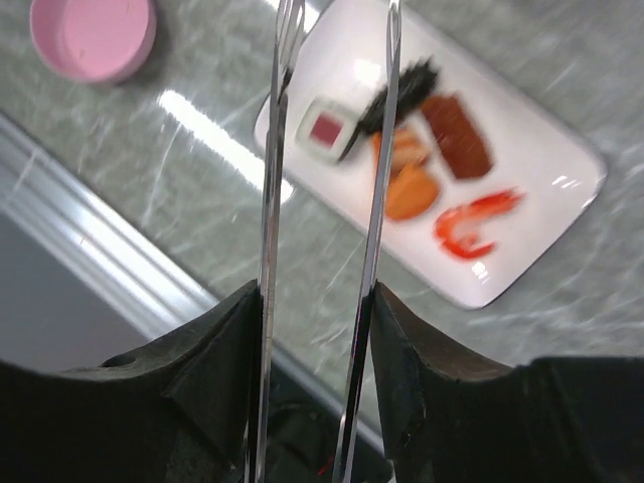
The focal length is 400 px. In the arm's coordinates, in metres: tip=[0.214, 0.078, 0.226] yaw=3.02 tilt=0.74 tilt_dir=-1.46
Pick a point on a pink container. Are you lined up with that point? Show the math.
Pink container: at (91, 40)
Spot straight below the gripper: (372, 224)
Gap right in the picture ~ -0.268 m
Gap up in the picture ~ 0.168 m
Picture right, in the arm's axes = (cos(yaw), sin(yaw)) = (cos(3.02), sin(3.02)) = (-0.993, 0.121)
Picture up, in the arm's axes = (-sin(yaw), cos(yaw)) = (-0.121, -0.993)
Move = gap right * picture right + gap up * picture up = -0.268 * (-0.993, 0.121) + 0.168 * (-0.121, -0.993) = (0.246, -0.199) m
New position = tip + move = (0.214, 0.078) + (0.246, -0.199) = (0.460, -0.121) m
Length of the move = sqrt(0.246**2 + (-0.199)**2) = 0.316 m
Lined up (within 0.02 m)? 0.316 >= 0.02, so no
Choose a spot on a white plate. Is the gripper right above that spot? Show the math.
White plate: at (539, 158)
Spot straight below the gripper: (372, 224)
Gap right in the picture ~ 0.128 m
Gap up in the picture ~ 0.055 m
Picture right, in the arm's axes = (cos(yaw), sin(yaw)) = (cos(3.02), sin(3.02)) = (-0.993, 0.121)
Picture up, in the arm's axes = (-sin(yaw), cos(yaw)) = (-0.121, -0.993)
Move = gap right * picture right + gap up * picture up = 0.128 * (-0.993, 0.121) + 0.055 * (-0.121, -0.993) = (-0.134, -0.039) m
New position = tip + move = (0.214, 0.078) + (-0.134, -0.039) = (0.080, 0.039) m
Length of the move = sqrt((-0.134)**2 + (-0.039)**2) = 0.140 m
Lined up (within 0.02 m)? 0.140 >= 0.02, so no
